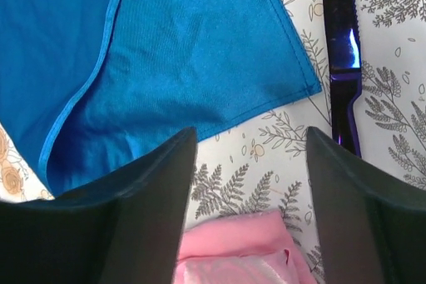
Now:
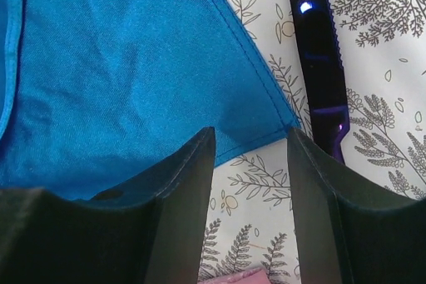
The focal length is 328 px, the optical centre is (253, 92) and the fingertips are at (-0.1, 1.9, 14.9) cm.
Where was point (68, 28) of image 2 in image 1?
[152, 2]
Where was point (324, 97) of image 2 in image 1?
[342, 68]
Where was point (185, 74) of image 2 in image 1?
[234, 41]
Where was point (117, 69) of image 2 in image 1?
[184, 34]
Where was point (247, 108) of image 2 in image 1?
[280, 71]
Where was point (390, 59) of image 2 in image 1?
[400, 38]
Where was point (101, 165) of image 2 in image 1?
[162, 107]
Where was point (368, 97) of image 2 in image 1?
[379, 68]
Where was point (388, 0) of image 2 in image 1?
out of view
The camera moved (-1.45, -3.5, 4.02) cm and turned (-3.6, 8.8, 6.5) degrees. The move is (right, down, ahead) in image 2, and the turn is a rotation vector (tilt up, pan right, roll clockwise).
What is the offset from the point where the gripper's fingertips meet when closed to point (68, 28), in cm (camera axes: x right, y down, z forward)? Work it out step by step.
Match in image 1: (152, 2)
Lens distortion: small
With the camera's turn undone = (152, 2) rotated by (3.6, -8.8, -6.5) degrees = (79, -11)
Parallax in y = -11 - 28 = -39 px
Pixels from centre = -11 - 92 = -103 px
Depth = (focal length * move down - pixels from centre * move ahead) / parallax = (328 * (-3.5) - (-103) * 4.02) / (-39) = (-1148 - (-414.06)) / (-39) = -733.94 / (-39) = 18.8 cm
Right of the camera = (x - centre x) * depth / focal length = (68 - 253) * 18.8 / 328 = -10.6 cm
Down from the camera = (y - centre y) * depth / focal length = (28 - 92) * 18.8 / 328 = -3.7 cm
Offset = (right, down, depth) - fingertips = (-10.6, -3.7, 18.8) - (-0.1, 1.9, 14.9) = (-10.5, -5.6, 3.9) cm
Between the fingers? no
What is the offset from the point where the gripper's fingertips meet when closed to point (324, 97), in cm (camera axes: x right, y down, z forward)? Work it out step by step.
Match in image 1: (342, 68)
Lens distortion: small
With the camera's turn undone = (342, 68) rotated by (3.6, -8.8, -6.5) degrees = (286, 41)
Parallax in y = 41 - 97 = -56 px
Pixels from centre = 41 - 92 = -51 px
Depth = (focal length * move down - pixels from centre * move ahead) / parallax = (328 * (-3.5) - (-51) * 4.02) / (-56) = (-1148 - (-205.02)) / (-56) = -942.98 / (-56) = 16.8 cm
Right of the camera = (x - centre x) * depth / focal length = (324 - 253) * 16.8 / 328 = 3.6 cm
Down from the camera = (y - centre y) * depth / focal length = (97 - 92) * 16.8 / 328 = 0.3 cm
Offset = (right, down, depth) - fingertips = (3.6, 0.3, 16.8) - (-0.1, 1.9, 14.9) = (3.7, -1.6, 1.9) cm
Between the fingers? no
